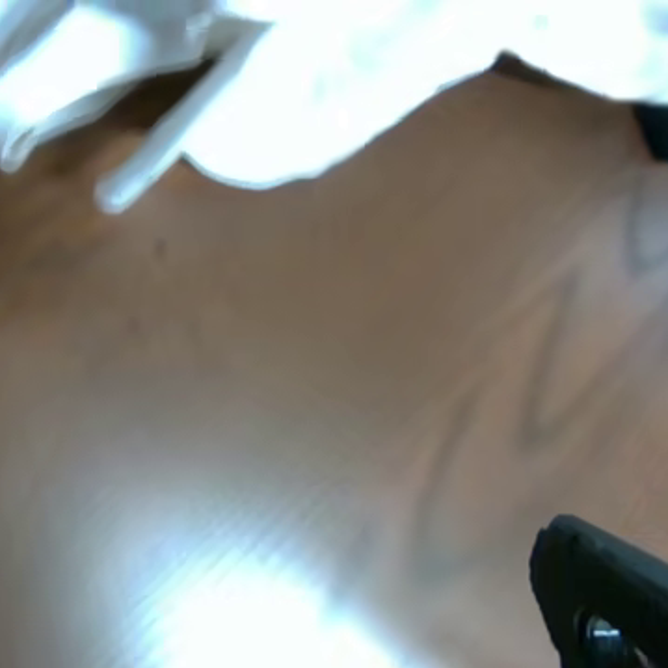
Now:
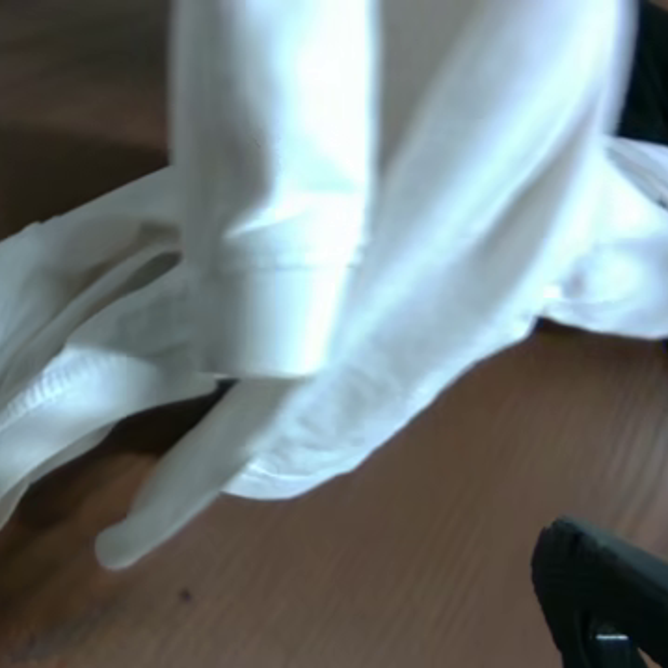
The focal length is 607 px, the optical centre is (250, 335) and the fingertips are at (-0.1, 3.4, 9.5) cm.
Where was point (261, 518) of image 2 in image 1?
[229, 201]
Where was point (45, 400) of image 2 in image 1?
[57, 53]
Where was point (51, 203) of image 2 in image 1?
out of view
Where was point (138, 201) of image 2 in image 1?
out of view
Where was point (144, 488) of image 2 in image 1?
[135, 151]
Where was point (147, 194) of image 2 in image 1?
out of view
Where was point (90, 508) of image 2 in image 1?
[89, 167]
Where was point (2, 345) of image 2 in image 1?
[11, 9]
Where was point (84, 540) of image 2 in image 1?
[83, 192]
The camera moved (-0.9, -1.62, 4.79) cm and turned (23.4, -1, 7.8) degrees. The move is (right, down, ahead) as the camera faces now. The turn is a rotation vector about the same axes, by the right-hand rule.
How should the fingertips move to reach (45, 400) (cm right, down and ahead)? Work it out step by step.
In image 1: (57, 53)
Lens distortion: small
Without the rotation = (57, 53) rotated by (-23.4, 1, -7.8) degrees = (67, 344)
Parallax in y = 344 - 400 = -56 px
Pixels from centre = 344 - 335 = 9 px
Depth = (focal length * move down - pixels from centre * move ahead) / parallax = (607 * (-1.62) - 9 * 4.79) / (-56) = (-983.34 - 43.11) / (-56) = -1026.45 / (-56) = 18.3 cm
Right of the camera = (x - centre x) * depth / focal length = (45 - 250) * 18.3 / 607 = -6.2 cm
Down from the camera = (y - centre y) * depth / focal length = (400 - 335) * 18.3 / 607 = 2.0 cm
Offset = (right, down, depth) - fingertips = (-6.2, 2.0, 18.3) - (-0.1, 3.4, 9.5) = (-6.1, -1.4, 8.8) cm
Would the fingertips close on that exact spot? no
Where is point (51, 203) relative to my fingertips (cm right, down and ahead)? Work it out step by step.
In image 1: out of view, so can't triangulate
Depth: about 27.7 cm
Right of the camera = (x - centre x) * depth / focal length = (51 - 250) * 27.7 / 607 = -9.1 cm
Down from the camera = (y - centre y) * depth / focal length = (203 - 335) * 27.7 / 607 = -6.0 cm
Offset = (right, down, depth) - fingertips = (-9.1, -6.0, 27.7) - (-0.1, 3.4, 9.5) = (-9.0, -9.4, 18.2) cm
Would the fingertips close on that exact spot? no
